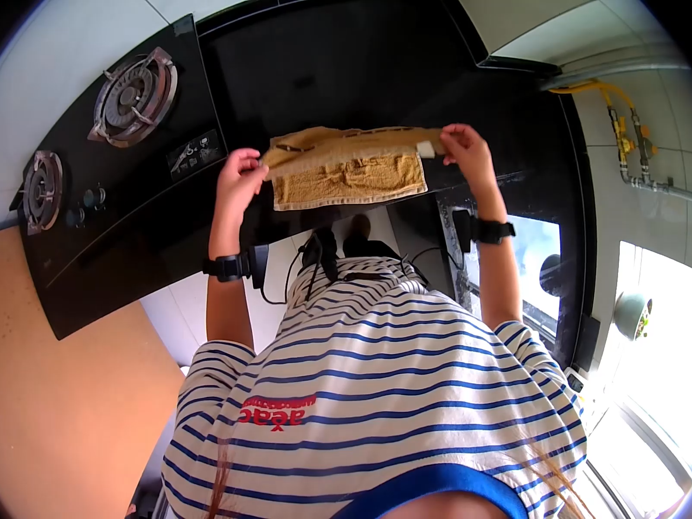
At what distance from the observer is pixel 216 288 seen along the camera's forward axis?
34.9 centimetres

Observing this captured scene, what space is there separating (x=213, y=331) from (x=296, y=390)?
0.231 metres

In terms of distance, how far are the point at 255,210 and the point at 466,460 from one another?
748 millimetres

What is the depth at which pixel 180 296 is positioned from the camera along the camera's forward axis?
134.0 centimetres

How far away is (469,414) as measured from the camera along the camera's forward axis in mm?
153

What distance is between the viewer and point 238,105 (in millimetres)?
563

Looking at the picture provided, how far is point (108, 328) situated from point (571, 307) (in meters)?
2.103

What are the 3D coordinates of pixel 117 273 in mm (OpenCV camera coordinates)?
(-511, 21, 434)

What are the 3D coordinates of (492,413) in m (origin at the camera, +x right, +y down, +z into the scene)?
(0.114, 0.115, 0.155)

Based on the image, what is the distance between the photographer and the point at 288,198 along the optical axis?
0.531 meters

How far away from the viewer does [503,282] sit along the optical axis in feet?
1.180

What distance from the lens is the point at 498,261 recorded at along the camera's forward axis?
1.189 ft

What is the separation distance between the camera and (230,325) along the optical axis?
1.153ft

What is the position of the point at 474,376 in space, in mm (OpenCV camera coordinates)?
(107, 94, 185)

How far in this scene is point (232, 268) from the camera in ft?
1.165

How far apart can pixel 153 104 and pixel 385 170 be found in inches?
19.41

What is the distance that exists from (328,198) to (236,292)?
10.96 inches

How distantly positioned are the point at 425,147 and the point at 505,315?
0.295m
